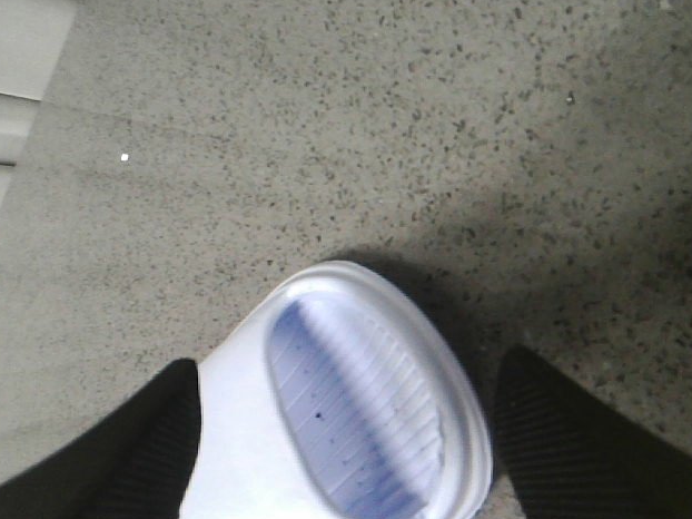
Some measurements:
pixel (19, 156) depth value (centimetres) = 46.6
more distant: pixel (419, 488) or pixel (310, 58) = pixel (310, 58)
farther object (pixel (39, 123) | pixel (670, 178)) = pixel (39, 123)
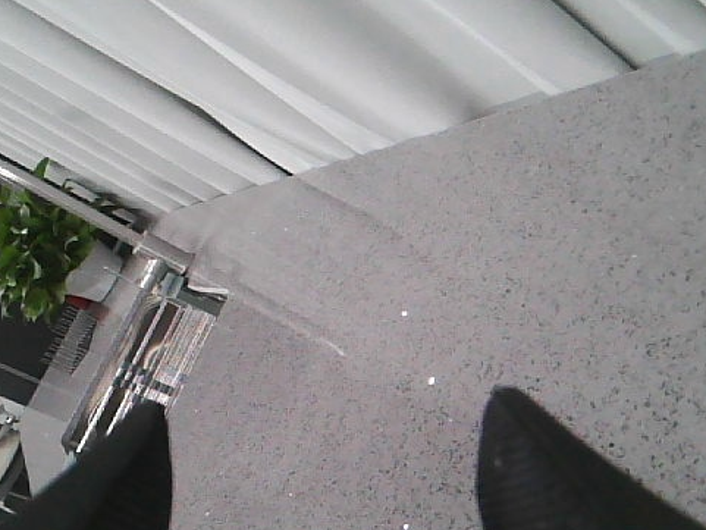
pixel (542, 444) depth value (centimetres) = 9.5
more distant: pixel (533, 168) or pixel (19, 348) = pixel (19, 348)
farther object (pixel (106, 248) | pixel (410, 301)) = pixel (106, 248)
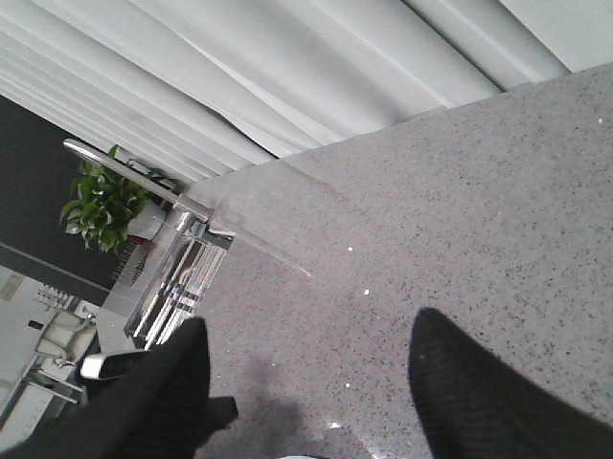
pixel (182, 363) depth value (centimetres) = 9.1
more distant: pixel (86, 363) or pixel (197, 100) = pixel (197, 100)
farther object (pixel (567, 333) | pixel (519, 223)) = pixel (519, 223)
